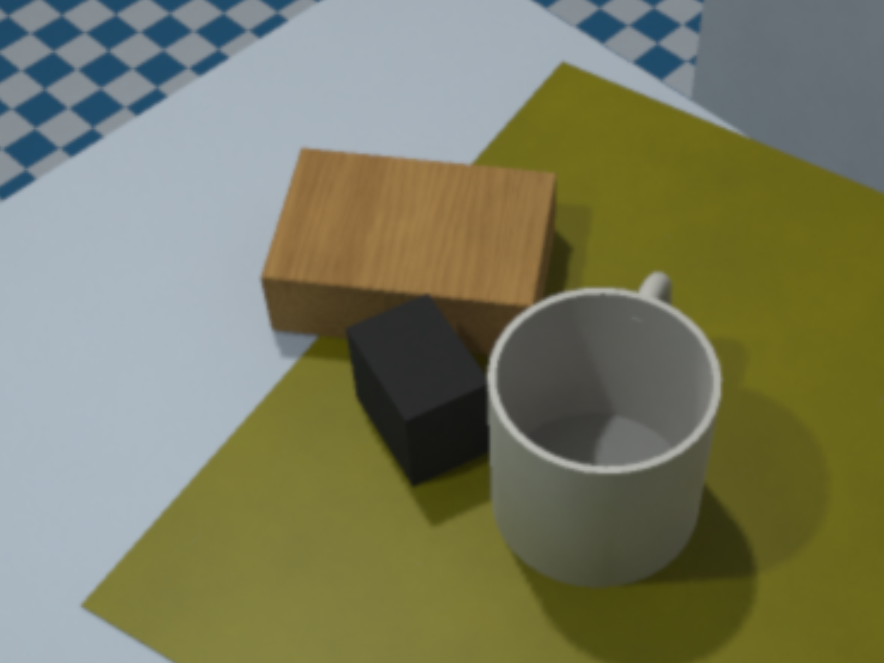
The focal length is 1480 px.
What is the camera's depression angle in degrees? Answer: 51°
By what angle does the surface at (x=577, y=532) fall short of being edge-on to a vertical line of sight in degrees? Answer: 0°
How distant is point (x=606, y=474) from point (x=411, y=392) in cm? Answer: 10.7 centimetres
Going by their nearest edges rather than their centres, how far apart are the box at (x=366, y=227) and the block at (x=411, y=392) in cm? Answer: 0.9 centimetres
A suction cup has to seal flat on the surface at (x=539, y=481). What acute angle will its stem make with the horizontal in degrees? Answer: 0°
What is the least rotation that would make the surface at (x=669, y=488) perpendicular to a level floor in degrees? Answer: 0°
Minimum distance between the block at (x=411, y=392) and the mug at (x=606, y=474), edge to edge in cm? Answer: 0.6 centimetres
